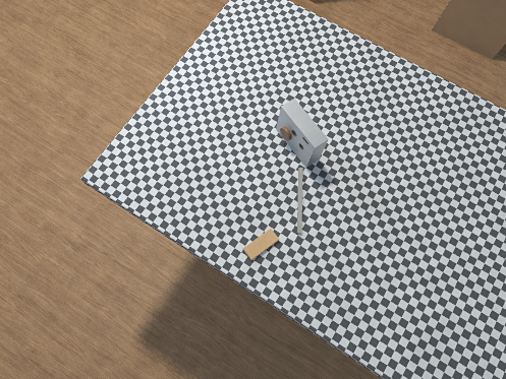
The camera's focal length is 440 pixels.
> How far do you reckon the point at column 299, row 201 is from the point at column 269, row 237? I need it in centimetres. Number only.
11.5
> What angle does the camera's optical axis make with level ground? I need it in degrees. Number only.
69
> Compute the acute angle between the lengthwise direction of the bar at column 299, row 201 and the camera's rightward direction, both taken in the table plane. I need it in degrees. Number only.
87
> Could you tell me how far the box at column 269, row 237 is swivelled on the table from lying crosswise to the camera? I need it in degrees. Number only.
38
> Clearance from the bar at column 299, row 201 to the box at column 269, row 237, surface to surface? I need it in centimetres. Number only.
4.5
